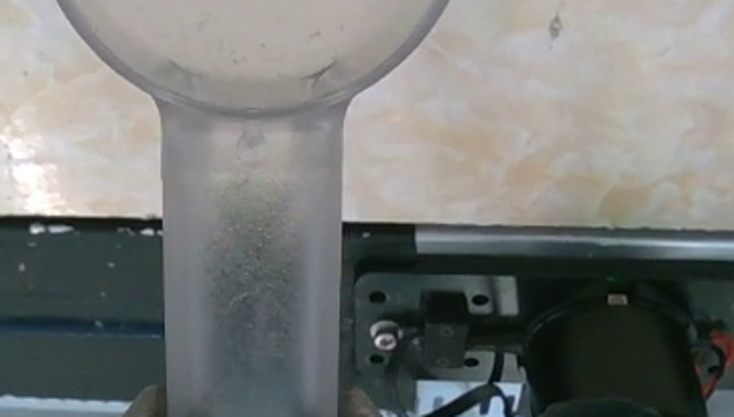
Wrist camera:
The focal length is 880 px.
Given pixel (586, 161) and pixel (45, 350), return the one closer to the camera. Pixel (586, 161).
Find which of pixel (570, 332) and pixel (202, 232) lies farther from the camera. Pixel (570, 332).
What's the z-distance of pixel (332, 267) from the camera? 121 mm.
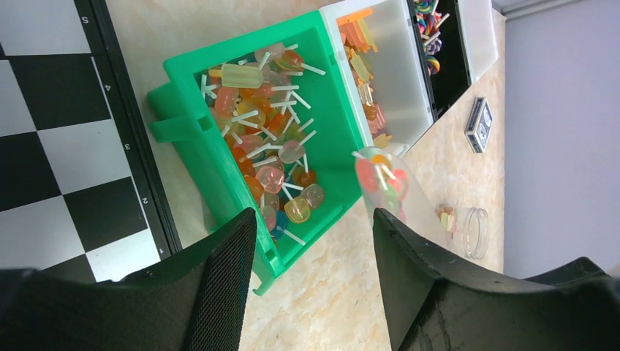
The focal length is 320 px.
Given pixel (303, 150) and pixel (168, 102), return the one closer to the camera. Pixel (168, 102).
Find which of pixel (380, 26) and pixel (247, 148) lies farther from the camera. Pixel (380, 26).
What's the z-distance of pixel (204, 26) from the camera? 242 mm.
